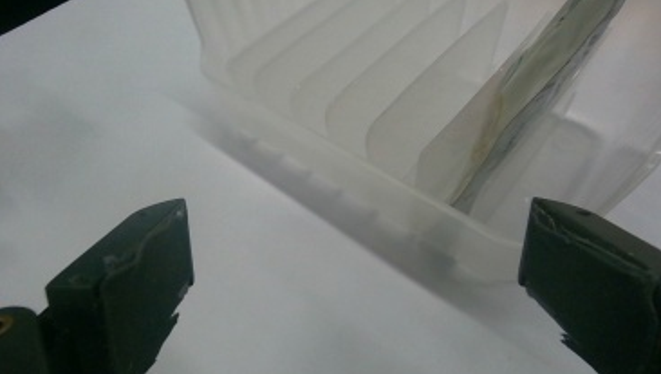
Prompt: From the camera, how far is point (537, 47)?
Response: Maybe 5.8 inches.

Prompt: Is point (595, 174) nearer the camera than point (623, 284), or is it the reverse?
Response: point (623, 284)

Prompt: What's nearer the camera in this picture, point (286, 309) or point (195, 172)?
Response: Point (286, 309) is in front.

Prompt: Give me the range from the camera to point (539, 73).
Response: Close to 5.7 inches.

Prompt: What's the straight distance from point (195, 172) over to point (286, 309)?
Response: The distance is about 4.6 inches.

Prompt: Quick one: depth of point (457, 15)?
Response: Somewhere near 9.7 inches.

Prompt: How much is the distance from point (539, 73) to point (595, 174)?
Response: Around 4.3 inches.

